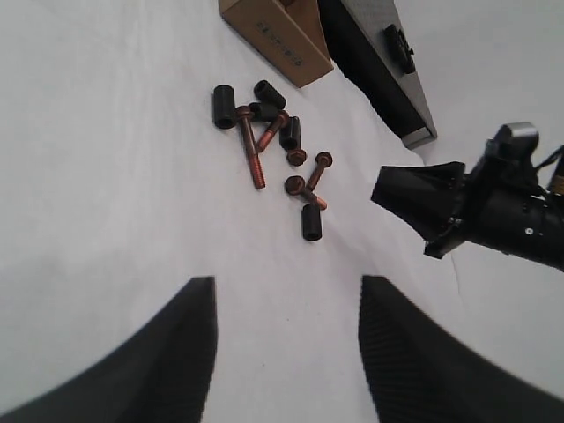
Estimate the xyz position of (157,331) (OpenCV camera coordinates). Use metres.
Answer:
(-0.025, 0.028, 0.087)

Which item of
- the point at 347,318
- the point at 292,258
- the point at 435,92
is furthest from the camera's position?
the point at 435,92

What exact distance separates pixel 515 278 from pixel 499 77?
43.0 centimetres

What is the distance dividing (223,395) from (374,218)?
1.267ft

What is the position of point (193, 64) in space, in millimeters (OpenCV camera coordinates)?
(-74, -106, 363)

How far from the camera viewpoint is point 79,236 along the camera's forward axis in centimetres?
22.6

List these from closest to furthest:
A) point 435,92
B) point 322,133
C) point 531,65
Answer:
point 322,133, point 531,65, point 435,92

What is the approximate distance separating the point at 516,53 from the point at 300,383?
2.937ft

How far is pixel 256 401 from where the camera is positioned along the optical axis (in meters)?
0.282

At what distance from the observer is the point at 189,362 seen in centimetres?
9.2

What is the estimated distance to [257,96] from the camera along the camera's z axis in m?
0.432

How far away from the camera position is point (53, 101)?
0.244 m

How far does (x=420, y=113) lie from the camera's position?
915 millimetres

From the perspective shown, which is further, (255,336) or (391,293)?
(255,336)

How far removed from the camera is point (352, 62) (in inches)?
30.06

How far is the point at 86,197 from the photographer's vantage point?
0.238 metres

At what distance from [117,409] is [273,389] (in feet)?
0.852

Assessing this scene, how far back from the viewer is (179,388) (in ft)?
0.276

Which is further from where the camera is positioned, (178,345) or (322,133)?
(322,133)

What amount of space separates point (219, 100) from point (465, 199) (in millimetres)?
210

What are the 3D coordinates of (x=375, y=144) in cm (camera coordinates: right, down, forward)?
(15.8, -8.1, 74.1)

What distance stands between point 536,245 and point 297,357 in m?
0.196

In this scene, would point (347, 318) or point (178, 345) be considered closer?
point (178, 345)
